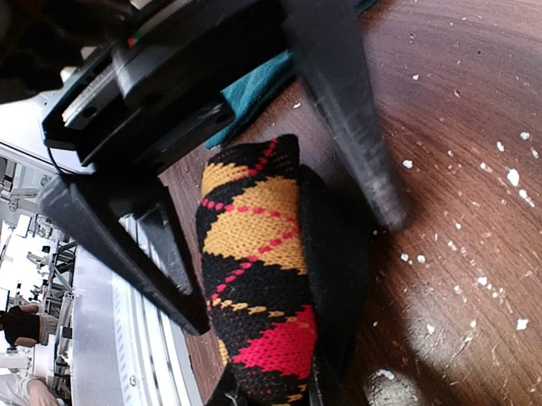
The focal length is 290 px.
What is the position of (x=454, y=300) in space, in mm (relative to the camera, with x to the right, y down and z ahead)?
(51, 28, 67)

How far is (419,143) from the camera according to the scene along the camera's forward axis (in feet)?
0.292

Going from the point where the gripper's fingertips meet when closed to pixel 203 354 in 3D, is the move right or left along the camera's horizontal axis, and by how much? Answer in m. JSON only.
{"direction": "left", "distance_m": 0.041}

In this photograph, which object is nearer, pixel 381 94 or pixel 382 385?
pixel 382 385

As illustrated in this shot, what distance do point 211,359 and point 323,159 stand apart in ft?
0.381

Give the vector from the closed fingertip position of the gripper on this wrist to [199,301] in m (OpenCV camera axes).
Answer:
(-0.030, -0.017, 0.010)

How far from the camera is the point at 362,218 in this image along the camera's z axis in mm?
95

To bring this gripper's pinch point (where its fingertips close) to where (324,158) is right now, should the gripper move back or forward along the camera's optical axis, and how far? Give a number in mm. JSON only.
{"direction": "forward", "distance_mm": 29}

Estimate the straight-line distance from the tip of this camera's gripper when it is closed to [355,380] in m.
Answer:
0.028

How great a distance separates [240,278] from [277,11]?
7.4 cm

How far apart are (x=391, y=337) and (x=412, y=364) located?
11 millimetres

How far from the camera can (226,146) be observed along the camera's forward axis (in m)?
0.194

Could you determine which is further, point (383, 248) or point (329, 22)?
point (383, 248)

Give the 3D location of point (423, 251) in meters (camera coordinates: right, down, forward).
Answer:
(0.045, 0.015, 0.079)

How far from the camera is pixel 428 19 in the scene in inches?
3.79

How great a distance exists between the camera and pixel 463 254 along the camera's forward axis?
69 millimetres

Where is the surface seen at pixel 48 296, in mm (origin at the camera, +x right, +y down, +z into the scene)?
(-2398, 1013, 2285)

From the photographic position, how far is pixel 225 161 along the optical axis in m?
0.090

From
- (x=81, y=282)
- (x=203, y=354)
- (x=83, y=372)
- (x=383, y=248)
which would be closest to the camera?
(x=383, y=248)

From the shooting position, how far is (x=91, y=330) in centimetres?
34.9

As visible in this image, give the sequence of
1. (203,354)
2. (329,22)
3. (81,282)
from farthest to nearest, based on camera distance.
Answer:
1. (81,282)
2. (203,354)
3. (329,22)

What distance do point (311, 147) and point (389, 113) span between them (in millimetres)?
40

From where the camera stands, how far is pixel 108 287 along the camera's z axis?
31.0 cm

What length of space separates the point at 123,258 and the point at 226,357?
0.150ft

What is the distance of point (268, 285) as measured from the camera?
2.78 inches

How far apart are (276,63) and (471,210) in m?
0.142

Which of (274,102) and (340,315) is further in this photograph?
(274,102)
